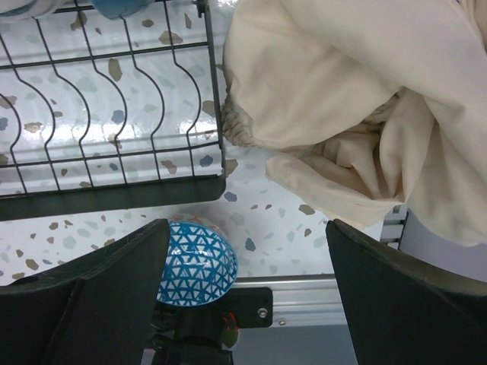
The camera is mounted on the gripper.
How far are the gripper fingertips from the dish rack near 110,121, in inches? 8.9 in
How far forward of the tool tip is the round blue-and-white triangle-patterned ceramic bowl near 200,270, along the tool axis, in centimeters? 7.6 cm
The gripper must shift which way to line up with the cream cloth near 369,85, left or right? right
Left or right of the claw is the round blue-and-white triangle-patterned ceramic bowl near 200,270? left
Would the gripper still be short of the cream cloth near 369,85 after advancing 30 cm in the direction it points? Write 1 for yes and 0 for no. 0
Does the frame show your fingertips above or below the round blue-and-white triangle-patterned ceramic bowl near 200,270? above
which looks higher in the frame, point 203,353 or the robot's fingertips the robot's fingertips
